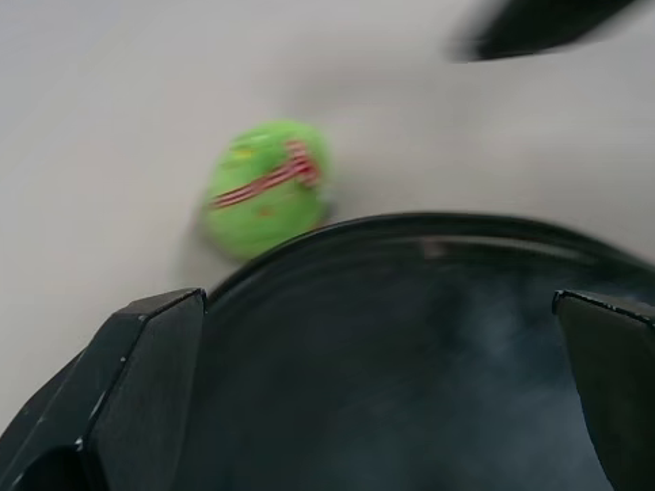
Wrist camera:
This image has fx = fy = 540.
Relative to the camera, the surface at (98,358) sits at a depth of 0.070 m.
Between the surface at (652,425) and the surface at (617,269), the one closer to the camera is the surface at (652,425).
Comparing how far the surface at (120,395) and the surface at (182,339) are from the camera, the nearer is the surface at (120,395).
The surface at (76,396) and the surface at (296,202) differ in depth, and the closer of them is the surface at (76,396).
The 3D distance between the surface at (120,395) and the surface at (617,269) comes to 0.158 m.
